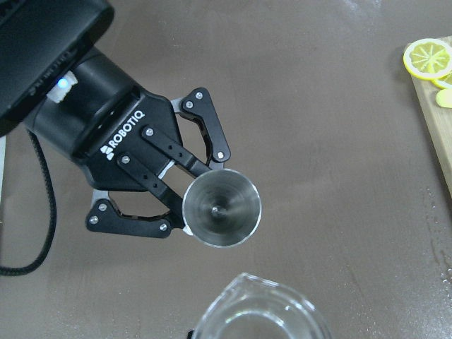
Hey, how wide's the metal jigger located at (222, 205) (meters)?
0.048 meters
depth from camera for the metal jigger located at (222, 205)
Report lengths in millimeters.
228 millimeters
